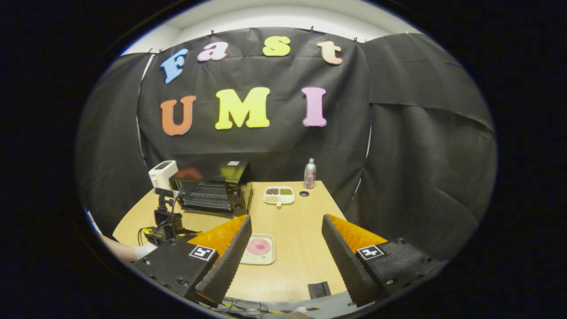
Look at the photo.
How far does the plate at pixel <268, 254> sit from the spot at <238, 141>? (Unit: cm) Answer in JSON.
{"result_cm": 76.1}
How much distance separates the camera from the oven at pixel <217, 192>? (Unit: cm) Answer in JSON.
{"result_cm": 66.2}
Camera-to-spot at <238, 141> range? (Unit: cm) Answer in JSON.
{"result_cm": 88.4}
